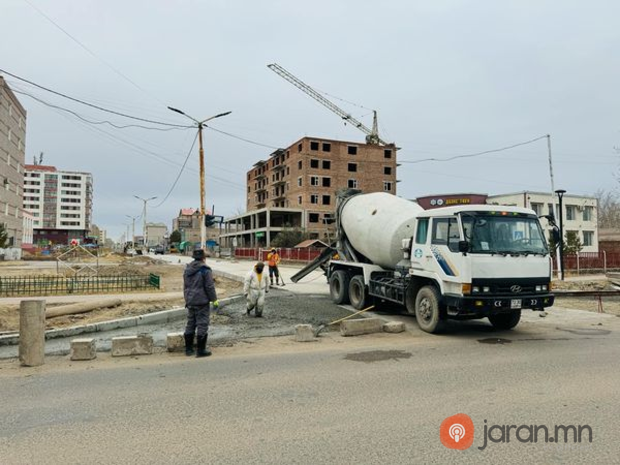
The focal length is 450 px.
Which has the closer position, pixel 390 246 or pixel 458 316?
pixel 458 316

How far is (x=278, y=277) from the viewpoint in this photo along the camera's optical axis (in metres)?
21.3

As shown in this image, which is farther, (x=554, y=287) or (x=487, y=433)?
(x=554, y=287)

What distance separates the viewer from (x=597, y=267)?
98.5 feet

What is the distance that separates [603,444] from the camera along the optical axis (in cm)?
381

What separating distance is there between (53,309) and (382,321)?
8.04 m

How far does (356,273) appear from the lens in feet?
43.5

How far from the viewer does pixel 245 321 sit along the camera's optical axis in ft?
36.2

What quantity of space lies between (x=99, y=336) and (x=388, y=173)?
239 feet

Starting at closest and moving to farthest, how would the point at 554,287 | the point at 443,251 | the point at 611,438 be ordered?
the point at 611,438
the point at 443,251
the point at 554,287

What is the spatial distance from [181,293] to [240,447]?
13363mm

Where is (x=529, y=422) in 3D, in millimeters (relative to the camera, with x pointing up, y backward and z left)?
(-1850, -4359, -2137)

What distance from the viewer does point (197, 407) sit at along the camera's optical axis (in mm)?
4852

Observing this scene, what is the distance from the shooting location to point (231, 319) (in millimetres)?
11344

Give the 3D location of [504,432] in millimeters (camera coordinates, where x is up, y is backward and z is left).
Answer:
(-1850, -4145, -1802)

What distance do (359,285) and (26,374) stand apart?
843cm

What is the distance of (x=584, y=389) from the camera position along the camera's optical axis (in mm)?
5391

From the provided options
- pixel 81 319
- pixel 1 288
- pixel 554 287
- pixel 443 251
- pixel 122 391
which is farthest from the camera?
pixel 554 287

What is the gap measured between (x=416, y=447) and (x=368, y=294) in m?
8.90

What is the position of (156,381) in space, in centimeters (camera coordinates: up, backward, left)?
(-197, -592, 203)

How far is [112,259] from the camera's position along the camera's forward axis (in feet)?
183

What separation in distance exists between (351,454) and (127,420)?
230 cm

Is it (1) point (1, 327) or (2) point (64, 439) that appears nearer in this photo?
(2) point (64, 439)
